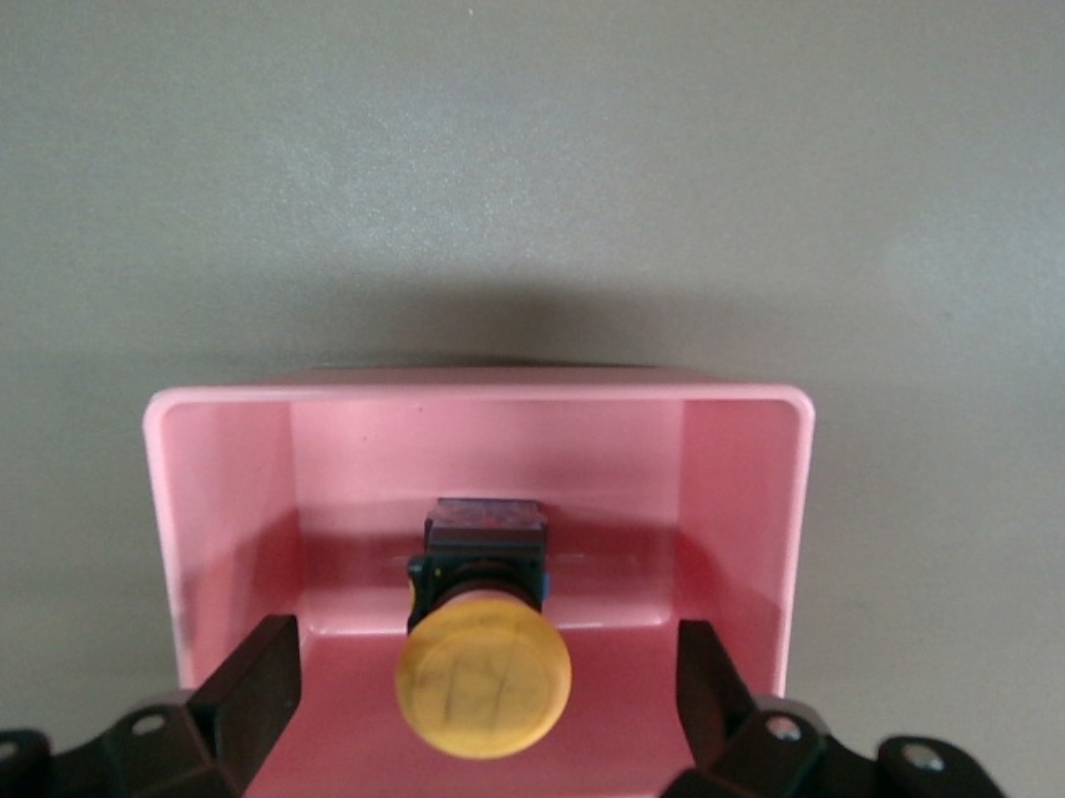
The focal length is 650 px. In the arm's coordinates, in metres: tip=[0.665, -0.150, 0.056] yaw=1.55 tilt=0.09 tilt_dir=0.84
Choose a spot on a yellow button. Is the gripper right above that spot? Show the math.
Yellow button: at (483, 674)
Spot straight below the gripper: (494, 635)
Gap right in the image ≈ -0.002 m
Gap up in the image ≈ 0.008 m (measured in the arm's xy plane; from this camera angle, the point appears below the landing spot)
Image right, in the arm's axes = (cos(yaw), sin(yaw)) = (cos(1.55), sin(1.55)) = (0.021, 1.000)
Image up, in the arm's axes = (-sin(yaw), cos(yaw)) = (-1.000, 0.021)
Move = gap right × image right + gap up × image up = -0.002 × (0.021, 1.000) + 0.008 × (-1.000, 0.021) = (-0.008, -0.002) m
New position = tip + move = (0.665, -0.150) + (-0.008, -0.002) = (0.657, -0.152) m
Distance to move = √((-0.008)² + (-0.002)²) = 0.008 m
Lined up (within 0.02 m)? 0.008 < 0.02, so yes
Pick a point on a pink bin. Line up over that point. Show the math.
Pink bin: at (297, 482)
Spot straight below the gripper: (494, 635)
Gap right in the image ≈ -0.061 m
Gap up in the image ≈ 0.027 m
Image right, in the arm's axes = (cos(yaw), sin(yaw)) = (cos(1.55), sin(1.55)) = (0.021, 1.000)
Image up, in the arm's axes = (-sin(yaw), cos(yaw)) = (-1.000, 0.021)
Move = gap right × image right + gap up × image up = -0.061 × (0.021, 1.000) + 0.027 × (-1.000, 0.021) = (-0.028, -0.060) m
New position = tip + move = (0.665, -0.150) + (-0.028, -0.060) = (0.637, -0.210) m
Distance to move = √((-0.028)² + (-0.060)²) = 0.066 m
Lined up already (within 0.02 m)? 0.066 ≥ 0.02, so no
